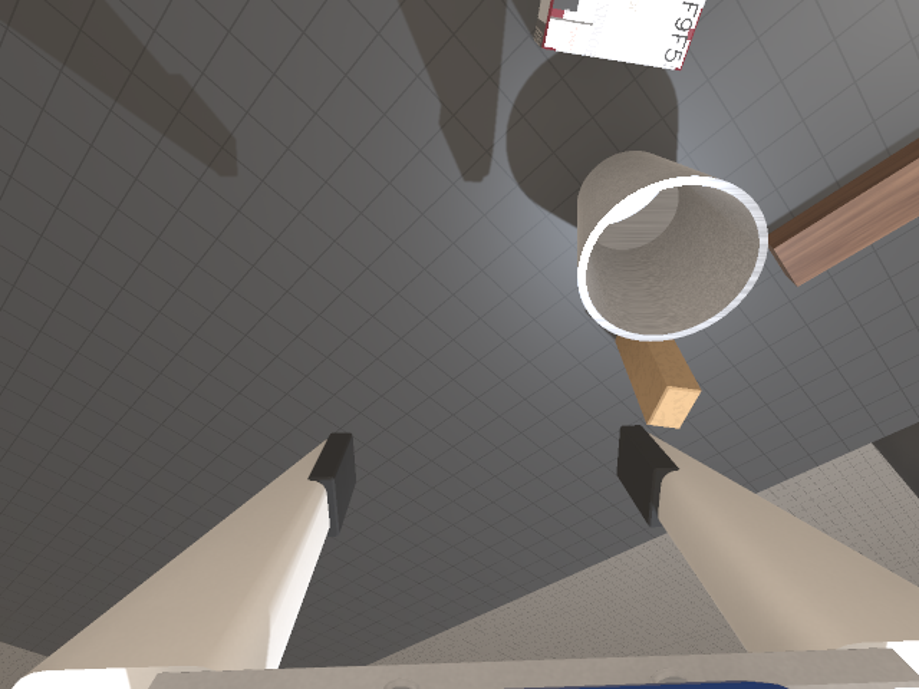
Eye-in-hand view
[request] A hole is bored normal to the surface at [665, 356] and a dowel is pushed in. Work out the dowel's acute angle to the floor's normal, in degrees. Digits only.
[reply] 90
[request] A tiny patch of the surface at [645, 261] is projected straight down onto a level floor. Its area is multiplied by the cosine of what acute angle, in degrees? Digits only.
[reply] 81
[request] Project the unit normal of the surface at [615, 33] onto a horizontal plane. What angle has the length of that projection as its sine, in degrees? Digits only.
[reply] 0
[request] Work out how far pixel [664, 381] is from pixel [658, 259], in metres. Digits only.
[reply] 0.05
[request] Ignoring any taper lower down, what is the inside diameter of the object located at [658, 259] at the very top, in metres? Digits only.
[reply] 0.06
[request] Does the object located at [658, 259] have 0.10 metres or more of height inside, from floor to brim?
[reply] No.
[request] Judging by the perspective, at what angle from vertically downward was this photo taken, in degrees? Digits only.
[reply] 37
